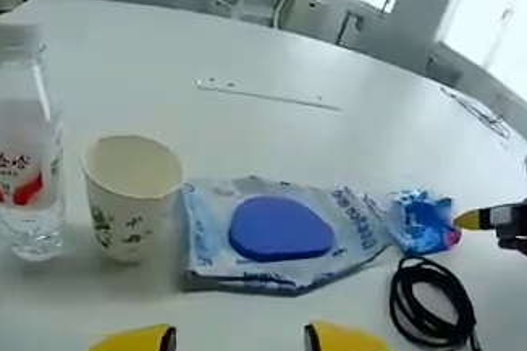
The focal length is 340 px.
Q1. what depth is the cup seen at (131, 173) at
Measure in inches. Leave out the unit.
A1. 9.6

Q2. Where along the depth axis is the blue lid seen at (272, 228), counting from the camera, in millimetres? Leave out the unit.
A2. 312

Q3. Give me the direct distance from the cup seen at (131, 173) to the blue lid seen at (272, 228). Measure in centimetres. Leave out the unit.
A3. 13.8

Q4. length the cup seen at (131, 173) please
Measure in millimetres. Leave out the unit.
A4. 94

